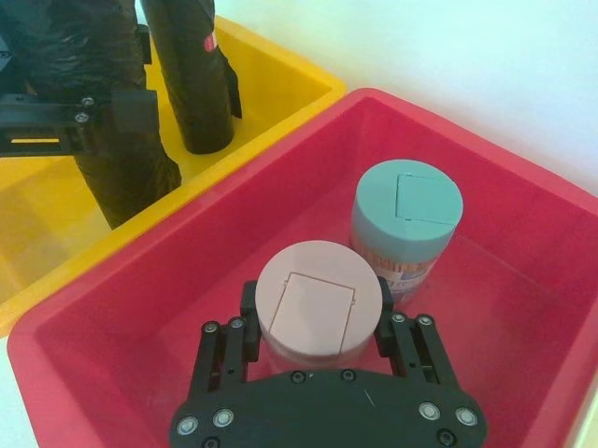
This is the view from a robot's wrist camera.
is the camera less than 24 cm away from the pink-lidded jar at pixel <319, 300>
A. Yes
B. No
A
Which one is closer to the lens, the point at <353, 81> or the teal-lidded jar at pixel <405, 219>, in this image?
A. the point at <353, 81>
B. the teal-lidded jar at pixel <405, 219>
B
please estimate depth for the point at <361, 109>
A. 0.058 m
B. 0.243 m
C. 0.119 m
B
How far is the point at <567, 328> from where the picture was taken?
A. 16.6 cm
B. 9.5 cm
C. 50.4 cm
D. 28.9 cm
A
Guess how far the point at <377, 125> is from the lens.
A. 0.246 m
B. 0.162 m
A
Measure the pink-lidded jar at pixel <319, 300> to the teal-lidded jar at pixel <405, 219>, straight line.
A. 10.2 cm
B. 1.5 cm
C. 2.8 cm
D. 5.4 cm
D
